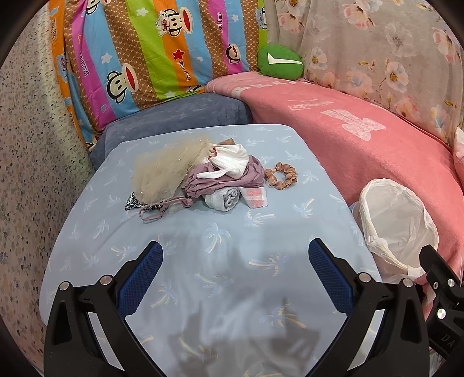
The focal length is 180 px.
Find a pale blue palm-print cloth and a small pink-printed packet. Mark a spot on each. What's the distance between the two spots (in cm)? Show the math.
Pale blue palm-print cloth: pixel (220, 232), depth ≈ 28.3 cm
Small pink-printed packet: pixel (256, 198), depth ≈ 31.4 cm
Gap in the image plane ≈ 8.1 cm
Depth gap = 31.4 − 28.3 = 3.1 cm
Distance = √(gap in the image plane² + depth gap²) = √(8.1² + 3.1²) = 8.7 cm
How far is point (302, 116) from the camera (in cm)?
55.8
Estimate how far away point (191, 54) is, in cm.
80.9
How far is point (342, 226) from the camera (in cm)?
27.1
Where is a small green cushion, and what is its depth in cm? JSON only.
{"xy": [280, 61], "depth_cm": 103.3}
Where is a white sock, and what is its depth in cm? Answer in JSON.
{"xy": [232, 161], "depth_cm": 32.0}
